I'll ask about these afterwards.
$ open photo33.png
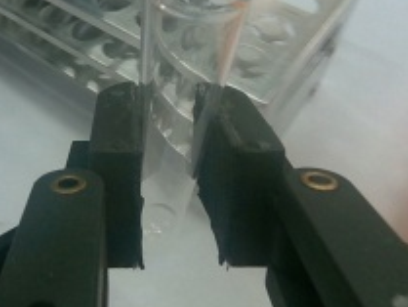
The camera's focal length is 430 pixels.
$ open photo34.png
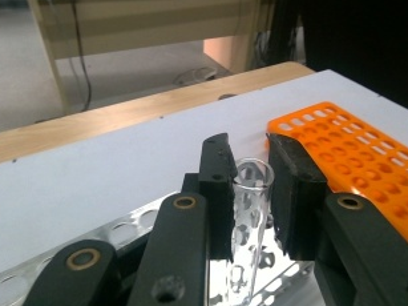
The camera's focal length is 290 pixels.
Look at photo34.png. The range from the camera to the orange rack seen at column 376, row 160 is 315 millimeters.
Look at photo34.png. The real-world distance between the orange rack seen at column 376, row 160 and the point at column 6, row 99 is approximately 2032 millimeters.
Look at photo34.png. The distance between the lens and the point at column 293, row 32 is 1456 millimeters.
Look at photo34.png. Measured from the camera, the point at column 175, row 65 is 2116 millimeters away.
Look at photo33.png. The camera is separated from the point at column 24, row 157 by 222 millimeters.
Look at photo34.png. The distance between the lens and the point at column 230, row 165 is 94 millimeters.
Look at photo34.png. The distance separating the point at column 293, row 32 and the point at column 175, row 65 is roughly 932 millimeters.
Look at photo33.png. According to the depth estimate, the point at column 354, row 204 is 72 millimeters from the camera.
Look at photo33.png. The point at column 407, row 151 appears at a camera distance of 248 millimeters.
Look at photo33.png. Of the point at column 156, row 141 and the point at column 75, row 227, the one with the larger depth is the point at column 156, row 141.
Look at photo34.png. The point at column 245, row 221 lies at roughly 101 millimeters from the camera.
